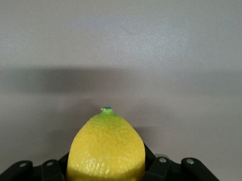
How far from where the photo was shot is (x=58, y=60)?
0.160m

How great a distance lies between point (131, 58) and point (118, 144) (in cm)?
9.9

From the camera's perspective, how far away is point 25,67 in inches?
6.30

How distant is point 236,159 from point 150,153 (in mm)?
158

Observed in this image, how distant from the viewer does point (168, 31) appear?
0.161m

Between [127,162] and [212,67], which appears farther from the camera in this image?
[212,67]

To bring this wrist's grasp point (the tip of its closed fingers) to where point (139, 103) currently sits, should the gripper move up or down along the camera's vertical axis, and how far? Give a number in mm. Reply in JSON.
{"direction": "up", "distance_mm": 44}

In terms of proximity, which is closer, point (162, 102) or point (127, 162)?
point (127, 162)

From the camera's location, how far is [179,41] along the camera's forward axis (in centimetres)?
16.4

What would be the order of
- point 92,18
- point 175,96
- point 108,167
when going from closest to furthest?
point 108,167
point 92,18
point 175,96

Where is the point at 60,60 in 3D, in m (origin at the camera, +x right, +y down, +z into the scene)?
(-0.068, -0.033, 0.161)

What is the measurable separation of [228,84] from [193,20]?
8.8 cm

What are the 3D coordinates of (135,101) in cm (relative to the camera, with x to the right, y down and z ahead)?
(1.6, 1.2, 17.4)

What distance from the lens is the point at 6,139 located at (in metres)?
0.174

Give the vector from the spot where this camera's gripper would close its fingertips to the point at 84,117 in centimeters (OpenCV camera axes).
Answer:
(-3.3, -2.8, 1.1)

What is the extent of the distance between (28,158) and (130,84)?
0.511 ft

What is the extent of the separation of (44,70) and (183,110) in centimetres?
16.9

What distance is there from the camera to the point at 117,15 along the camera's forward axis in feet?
0.510

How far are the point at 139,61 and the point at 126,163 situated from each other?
10.9cm

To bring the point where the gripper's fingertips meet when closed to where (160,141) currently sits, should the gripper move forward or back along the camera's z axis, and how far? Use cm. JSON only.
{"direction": "forward", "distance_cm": 2.2}

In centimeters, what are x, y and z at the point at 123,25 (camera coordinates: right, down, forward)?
(0.1, -7.1, 15.8)

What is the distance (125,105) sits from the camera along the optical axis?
17.4 centimetres

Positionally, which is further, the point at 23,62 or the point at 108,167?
the point at 23,62

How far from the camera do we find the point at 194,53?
0.167m

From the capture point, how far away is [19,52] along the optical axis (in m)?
0.157

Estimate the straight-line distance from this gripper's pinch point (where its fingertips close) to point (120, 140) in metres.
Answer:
0.070

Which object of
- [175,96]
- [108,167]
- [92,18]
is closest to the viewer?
[108,167]
